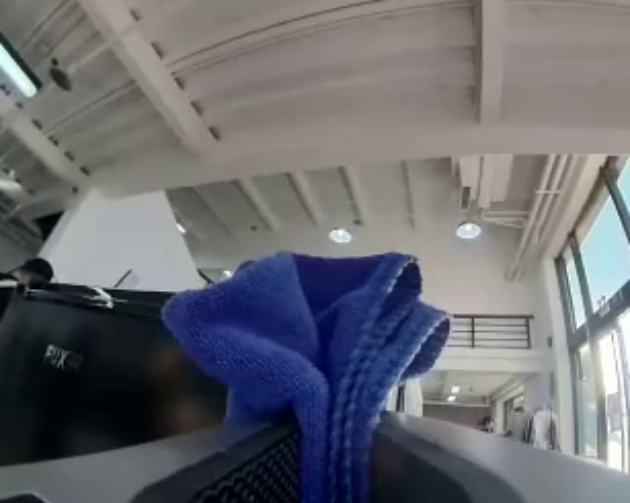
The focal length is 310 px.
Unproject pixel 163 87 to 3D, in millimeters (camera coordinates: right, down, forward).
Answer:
(-1010, -1082, 1810)

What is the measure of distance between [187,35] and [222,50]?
0.243 meters

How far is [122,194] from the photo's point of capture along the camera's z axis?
282.3 cm

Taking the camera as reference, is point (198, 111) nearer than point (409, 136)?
No

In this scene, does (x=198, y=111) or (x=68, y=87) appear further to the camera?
(x=198, y=111)

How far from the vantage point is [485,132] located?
1511 mm

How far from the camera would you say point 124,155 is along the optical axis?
266.8 cm

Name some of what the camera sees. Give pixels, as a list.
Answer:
- fridge (68, 372)
- folded cloth (327, 333)

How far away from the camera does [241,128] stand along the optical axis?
220.7cm

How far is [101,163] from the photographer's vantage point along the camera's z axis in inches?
111.21

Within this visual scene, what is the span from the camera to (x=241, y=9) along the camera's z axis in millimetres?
1442

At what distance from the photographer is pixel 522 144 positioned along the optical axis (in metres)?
1.497

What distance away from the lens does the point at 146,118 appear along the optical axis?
2251mm

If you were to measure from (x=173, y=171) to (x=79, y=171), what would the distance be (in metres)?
1.589

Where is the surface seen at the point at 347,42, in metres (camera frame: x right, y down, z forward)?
(0.171, -1.162, 1.522)

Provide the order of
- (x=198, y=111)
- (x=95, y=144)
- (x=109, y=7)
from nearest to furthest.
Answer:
(x=109, y=7)
(x=198, y=111)
(x=95, y=144)

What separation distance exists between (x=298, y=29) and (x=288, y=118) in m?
0.638

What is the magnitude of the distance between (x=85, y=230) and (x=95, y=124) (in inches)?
43.97
